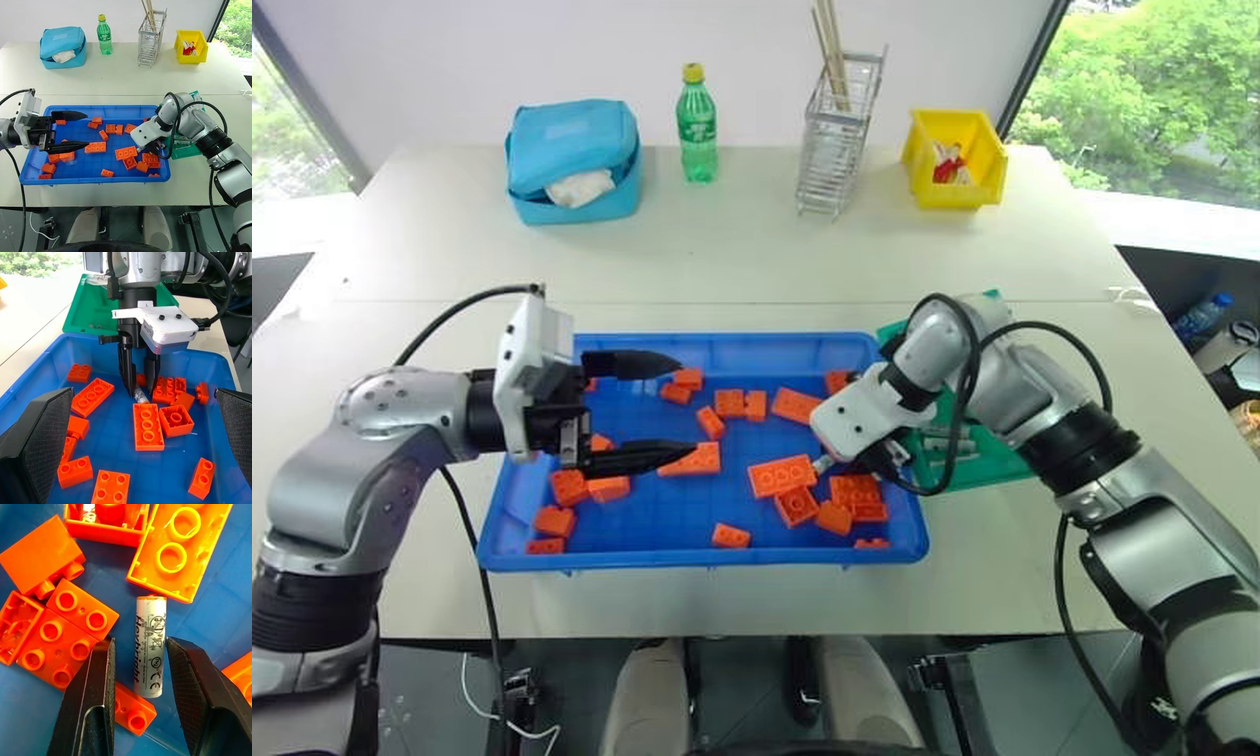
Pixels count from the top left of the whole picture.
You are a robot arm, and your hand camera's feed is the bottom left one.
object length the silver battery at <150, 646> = 5 centimeters
